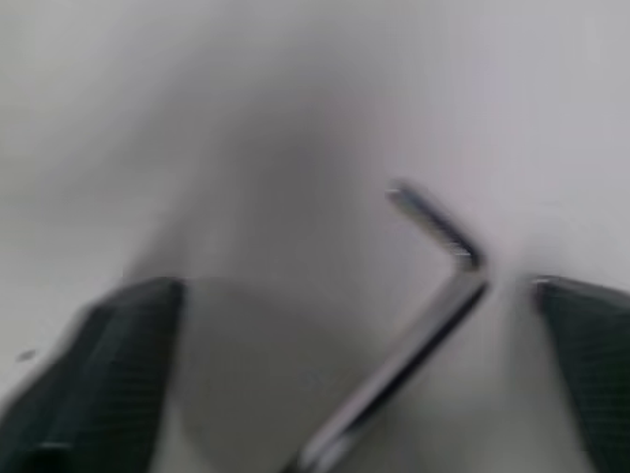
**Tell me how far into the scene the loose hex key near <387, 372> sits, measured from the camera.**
Approx. 3.8 inches

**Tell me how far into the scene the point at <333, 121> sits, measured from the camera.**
Approx. 4.6 inches

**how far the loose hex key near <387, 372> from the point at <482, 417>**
Approx. 0.7 inches

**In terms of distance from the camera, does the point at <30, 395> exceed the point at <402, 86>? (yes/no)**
No

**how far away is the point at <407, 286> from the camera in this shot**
Approx. 4.1 inches

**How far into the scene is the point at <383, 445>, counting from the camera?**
Approx. 3.7 inches

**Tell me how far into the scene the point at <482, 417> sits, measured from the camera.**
Approx. 3.7 inches

